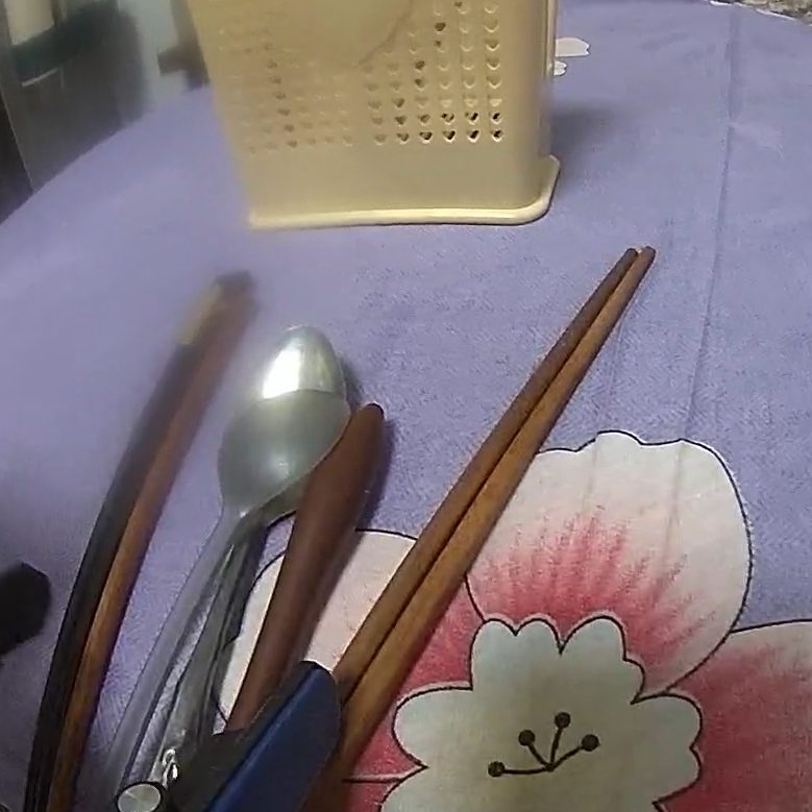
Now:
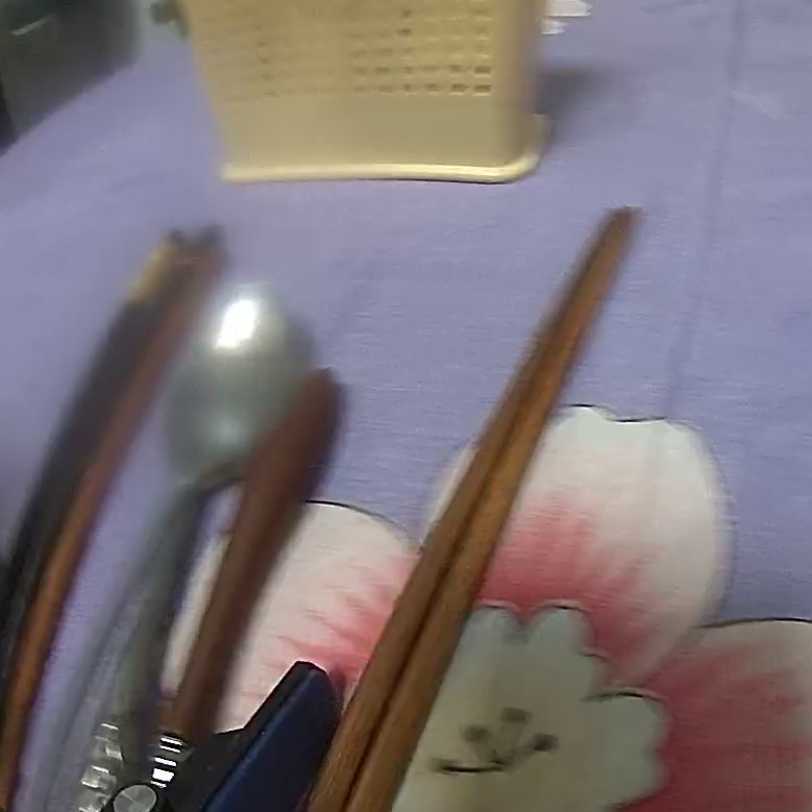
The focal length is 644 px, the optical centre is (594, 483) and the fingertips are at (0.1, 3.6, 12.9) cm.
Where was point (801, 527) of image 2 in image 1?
out of view
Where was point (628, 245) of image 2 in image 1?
[642, 280]
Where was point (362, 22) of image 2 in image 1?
[377, 73]
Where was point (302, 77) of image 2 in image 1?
[322, 127]
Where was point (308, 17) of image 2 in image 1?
[324, 69]
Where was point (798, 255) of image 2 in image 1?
[803, 280]
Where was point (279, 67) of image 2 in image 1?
[299, 118]
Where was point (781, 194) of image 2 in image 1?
[783, 222]
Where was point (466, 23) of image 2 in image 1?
[478, 71]
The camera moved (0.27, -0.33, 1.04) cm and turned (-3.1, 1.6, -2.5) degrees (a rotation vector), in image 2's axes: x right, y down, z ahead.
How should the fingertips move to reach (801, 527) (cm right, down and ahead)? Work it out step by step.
In image 1: out of view, so can't triangulate
Depth ≈ 14.3 cm
Right of the camera ≈ 4.8 cm
Down from the camera ≈ 1.0 cm
Offset = (right, down, depth) - fingertips = (4.8, 1.0, 14.3) - (0.1, 3.6, 12.9) = (4.7, -2.6, 1.4) cm
Between the fingers? no
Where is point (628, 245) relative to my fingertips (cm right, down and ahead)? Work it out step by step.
In image 1: (642, 280)
Lens distortion: small
Without the rotation = (642, 280) rotated by (3.1, -1.6, 2.5) degrees = (634, 243)
Shift in x = 634 - 628 = 6 px, too small to triangulate
Depth ≈ 19.6 cm
Right of the camera ≈ 1.1 cm
Down from the camera ≈ -7.6 cm
Offset = (right, down, depth) - fingertips = (1.1, -7.6, 19.6) - (0.1, 3.6, 12.9) = (1.0, -11.2, 6.7) cm
Between the fingers? no
